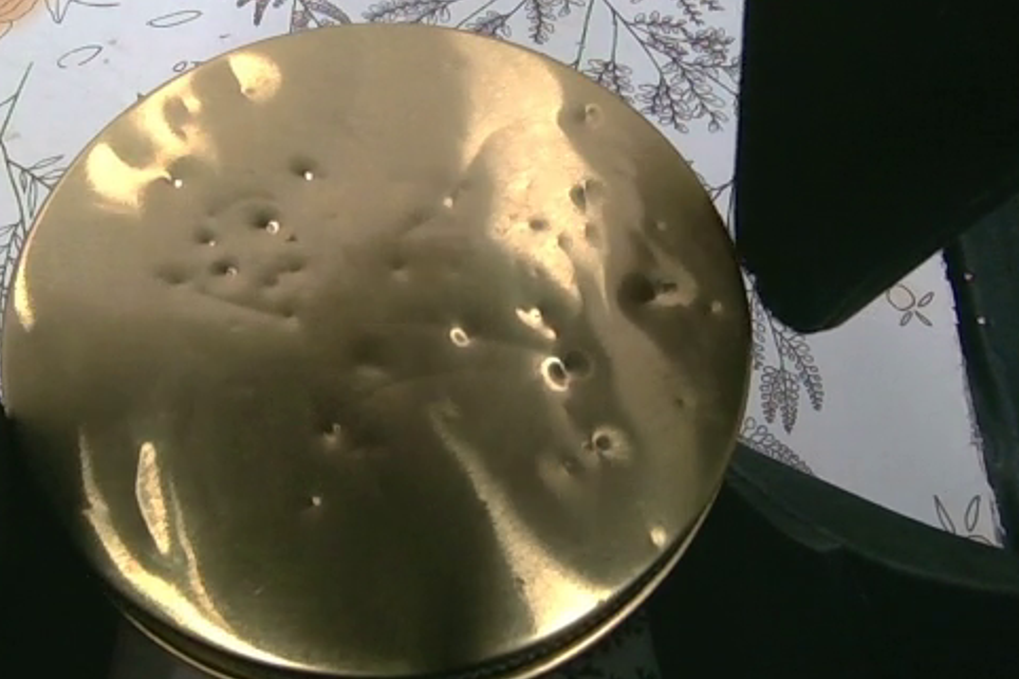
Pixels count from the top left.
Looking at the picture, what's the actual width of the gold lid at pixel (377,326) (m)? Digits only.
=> 0.076
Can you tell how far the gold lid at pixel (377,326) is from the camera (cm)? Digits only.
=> 8.7
